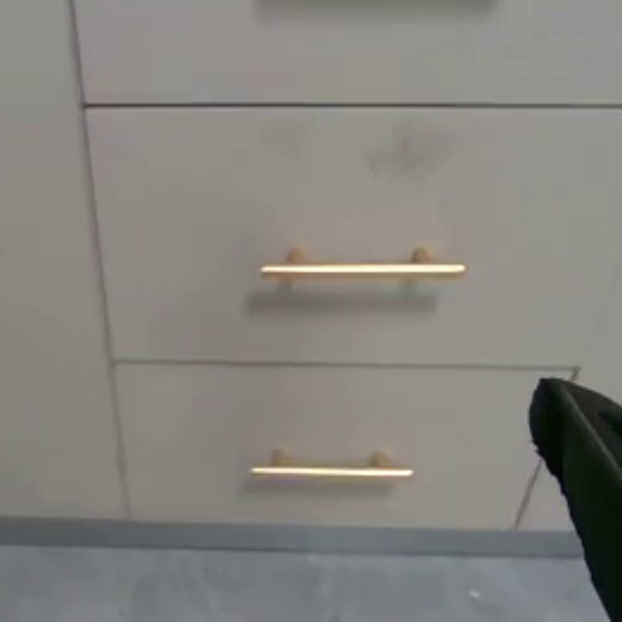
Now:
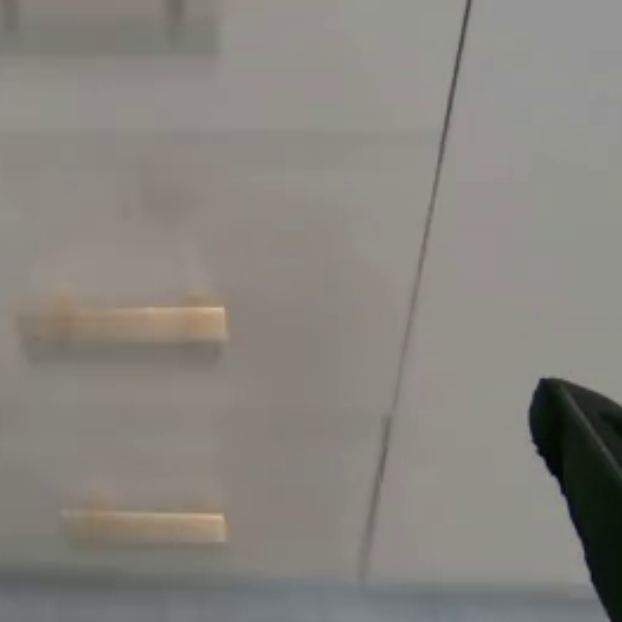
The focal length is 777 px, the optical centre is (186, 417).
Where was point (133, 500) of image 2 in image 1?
[317, 454]
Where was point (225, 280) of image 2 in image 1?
[455, 236]
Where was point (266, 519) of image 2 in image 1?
[440, 471]
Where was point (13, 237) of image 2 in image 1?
[263, 195]
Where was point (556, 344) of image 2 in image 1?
out of view
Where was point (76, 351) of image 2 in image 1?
[298, 305]
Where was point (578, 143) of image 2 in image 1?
out of view
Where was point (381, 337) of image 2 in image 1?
[587, 290]
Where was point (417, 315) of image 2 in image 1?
out of view
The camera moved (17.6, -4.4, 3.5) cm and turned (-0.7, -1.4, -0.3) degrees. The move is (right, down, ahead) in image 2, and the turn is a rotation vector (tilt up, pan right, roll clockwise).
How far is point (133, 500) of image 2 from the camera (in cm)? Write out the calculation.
In image 1: (317, 454)
Lens distortion: small
With the camera's turn undone = (317, 454) rotated by (0.7, 1.4, 0.3) degrees = (336, 445)
Parallax in x = 336 - 133 = 203 px
Pixels from centre = 336 - 186 = 150 px
Depth = (focal length * move right - pixels from centre * move ahead) / parallax = (777 * 17.6 - 150 * 3.5) / 203 = (13675.2 - 525) / 203 = 13150.2 / 203 = 64.8 cm
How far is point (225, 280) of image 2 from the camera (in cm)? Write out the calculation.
In image 1: (455, 236)
Lens distortion: small
With the camera's turn undone = (455, 236) rotated by (0.7, 1.4, 0.3) degrees = (478, 226)
Parallax in x = 478 - 225 = 253 px
Pixels from centre = 478 - 186 = 292 px
Depth = (focal length * move right - pixels from centre * move ahead) / parallax = (777 * 17.6 - 292 * 3.5) / 253 = (13675.2 - 1022) / 253 = 12653.2 / 253 = 50.0 cm
